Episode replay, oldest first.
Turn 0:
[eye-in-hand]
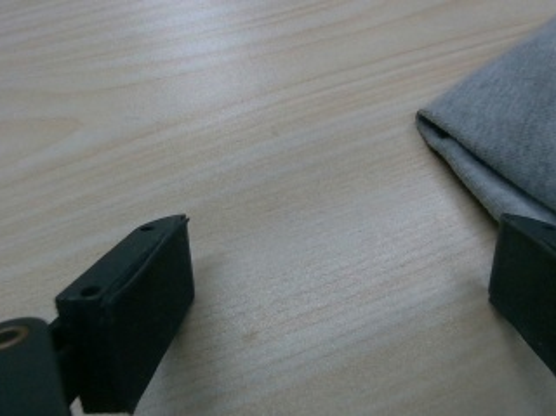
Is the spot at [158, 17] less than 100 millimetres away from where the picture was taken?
No.
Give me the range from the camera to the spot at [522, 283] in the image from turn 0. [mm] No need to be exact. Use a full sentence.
The z-distance from the camera to the spot at [522, 283] in the image from turn 0 is 73 millimetres.
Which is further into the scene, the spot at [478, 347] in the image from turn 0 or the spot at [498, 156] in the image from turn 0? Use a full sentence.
Depth comparison of the spot at [478, 347] in the image from turn 0 and the spot at [498, 156] in the image from turn 0: the farther is the spot at [498, 156] in the image from turn 0.
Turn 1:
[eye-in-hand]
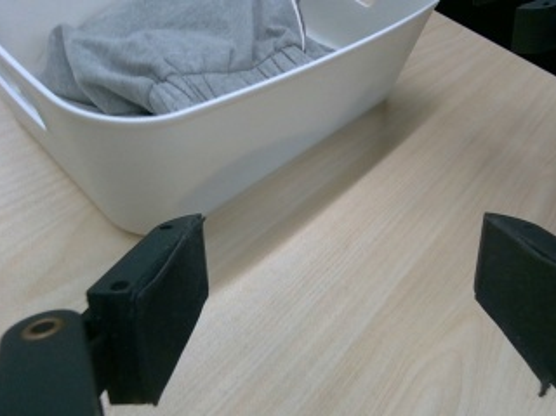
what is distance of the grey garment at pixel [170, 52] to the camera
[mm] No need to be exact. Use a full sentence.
The grey garment at pixel [170, 52] sits 236 millimetres from the camera.
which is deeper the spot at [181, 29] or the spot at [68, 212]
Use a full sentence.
In terms of distance to the camera, between the spot at [181, 29] and the spot at [68, 212] the larger belongs to the spot at [181, 29].
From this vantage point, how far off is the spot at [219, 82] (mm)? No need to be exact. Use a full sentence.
The spot at [219, 82] appears at a camera distance of 247 millimetres.
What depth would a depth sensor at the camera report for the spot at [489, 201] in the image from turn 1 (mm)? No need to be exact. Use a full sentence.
The image puts the spot at [489, 201] in the image from turn 1 at a depth of 274 millimetres.
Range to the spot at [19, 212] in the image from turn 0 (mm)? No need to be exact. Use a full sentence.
The image puts the spot at [19, 212] in the image from turn 0 at a depth of 119 millimetres.
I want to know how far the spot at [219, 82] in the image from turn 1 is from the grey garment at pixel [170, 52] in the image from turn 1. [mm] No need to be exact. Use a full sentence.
In the real scene, the spot at [219, 82] in the image from turn 1 and the grey garment at pixel [170, 52] in the image from turn 1 are separated by 33 millimetres, point to point.
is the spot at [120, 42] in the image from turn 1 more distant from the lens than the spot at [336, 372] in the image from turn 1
Yes.
